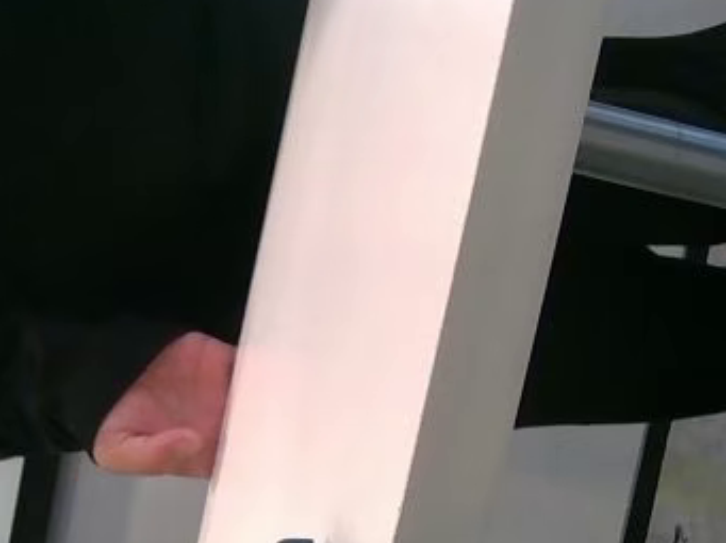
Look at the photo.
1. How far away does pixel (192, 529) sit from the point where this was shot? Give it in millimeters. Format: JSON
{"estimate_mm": 1317}
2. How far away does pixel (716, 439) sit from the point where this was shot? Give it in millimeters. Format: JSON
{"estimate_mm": 1348}
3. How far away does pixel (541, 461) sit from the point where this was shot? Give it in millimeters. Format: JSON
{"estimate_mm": 1475}
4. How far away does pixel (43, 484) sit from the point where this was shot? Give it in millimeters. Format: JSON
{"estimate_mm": 1263}
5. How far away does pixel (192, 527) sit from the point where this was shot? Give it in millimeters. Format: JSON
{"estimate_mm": 1317}
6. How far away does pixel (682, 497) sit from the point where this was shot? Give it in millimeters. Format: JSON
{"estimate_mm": 1396}
